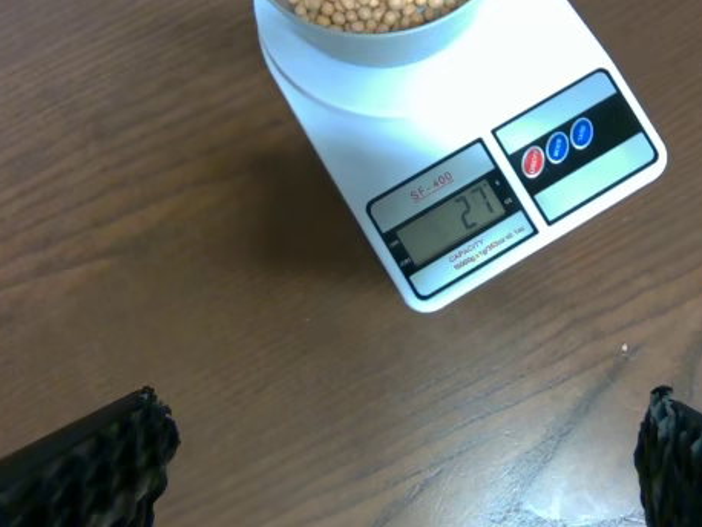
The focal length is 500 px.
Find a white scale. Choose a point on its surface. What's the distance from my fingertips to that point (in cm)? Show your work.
Where the fingertips would meet: pixel (403, 428), depth ~ 9.5 cm
White scale: pixel (485, 143), depth ~ 24.6 cm
Forward = object depth - fingertip depth = 24.6 - 9.5 = 15.1 cm
Right of the fingertips ~ 3.9 cm
Down from the fingertips ~ -8.8 cm
Straight-line distance = sqrt(forward**2 + right**2 + down**2) = sqrt(15.1**2 + 3.9**2 + (-8.8)**2) = 17.9 cm
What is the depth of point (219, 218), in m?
0.269
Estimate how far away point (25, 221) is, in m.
0.274
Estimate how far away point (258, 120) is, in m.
0.277
